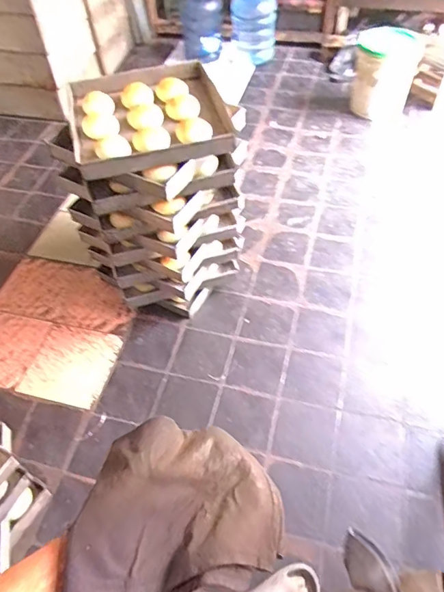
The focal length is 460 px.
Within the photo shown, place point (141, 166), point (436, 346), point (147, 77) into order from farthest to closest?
point (436, 346), point (147, 77), point (141, 166)

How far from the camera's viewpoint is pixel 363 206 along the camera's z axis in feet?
7.03

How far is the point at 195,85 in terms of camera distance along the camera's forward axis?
1.49 metres

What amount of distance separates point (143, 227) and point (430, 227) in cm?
135.2

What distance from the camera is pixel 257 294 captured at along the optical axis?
1.89 m

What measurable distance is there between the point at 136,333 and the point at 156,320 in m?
0.09

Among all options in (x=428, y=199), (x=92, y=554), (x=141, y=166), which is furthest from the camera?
(x=428, y=199)

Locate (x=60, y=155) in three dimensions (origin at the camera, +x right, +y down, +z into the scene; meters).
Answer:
(-0.476, -0.414, 1.356)

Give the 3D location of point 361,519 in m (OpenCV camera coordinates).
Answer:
(0.396, 0.633, 1.305)

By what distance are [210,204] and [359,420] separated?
0.88 metres

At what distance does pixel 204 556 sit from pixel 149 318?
1.42 metres

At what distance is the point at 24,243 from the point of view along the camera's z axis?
88.60 inches

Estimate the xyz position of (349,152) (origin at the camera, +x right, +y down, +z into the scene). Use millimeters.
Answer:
(655, -735, 2364)

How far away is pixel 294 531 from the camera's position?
1353 millimetres

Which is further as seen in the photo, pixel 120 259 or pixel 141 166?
pixel 120 259

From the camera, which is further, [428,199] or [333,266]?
[428,199]

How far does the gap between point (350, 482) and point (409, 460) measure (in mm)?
204

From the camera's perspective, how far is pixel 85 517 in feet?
1.43

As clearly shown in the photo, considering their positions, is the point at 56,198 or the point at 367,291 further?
the point at 56,198

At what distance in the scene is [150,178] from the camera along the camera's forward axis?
4.407ft

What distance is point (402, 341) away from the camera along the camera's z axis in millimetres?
1781

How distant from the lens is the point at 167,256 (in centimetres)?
157.6

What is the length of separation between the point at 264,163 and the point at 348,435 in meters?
1.45
